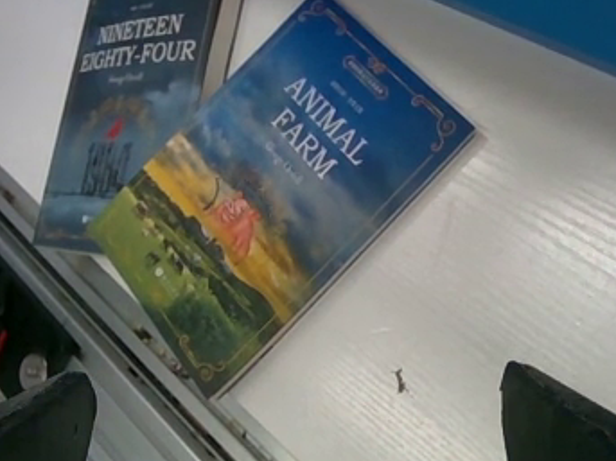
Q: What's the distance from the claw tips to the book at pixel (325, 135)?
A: Around 10.5 inches
